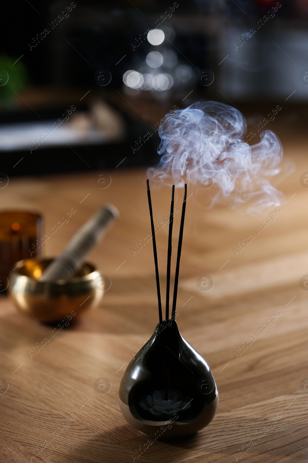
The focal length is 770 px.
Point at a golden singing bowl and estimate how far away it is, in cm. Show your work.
Pixel: (53, 292)
Endpoints: (8, 286), (102, 295)
Size in the image = sqrt((102 - 8)^2 + (295 - 286)^2) = 94 px
Actual size: about 10.0 cm
Distance = focal length * actual size / size in the image = 770 * 10.0 / 94 = 81.9 cm
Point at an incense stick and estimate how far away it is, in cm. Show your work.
Pixel: (154, 252)
Endpoints: (147, 179), (161, 322)
Size in the image = sqrt((161 - 147)^2 + (322 - 179)^2) = 144 px
Actual size: about 12.1 cm
Distance = focal length * actual size / size in the image = 770 * 12.1 / 144 = 64.7 cm
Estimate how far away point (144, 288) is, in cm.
93.3
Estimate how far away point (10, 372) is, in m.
0.736
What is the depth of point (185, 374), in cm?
64.0
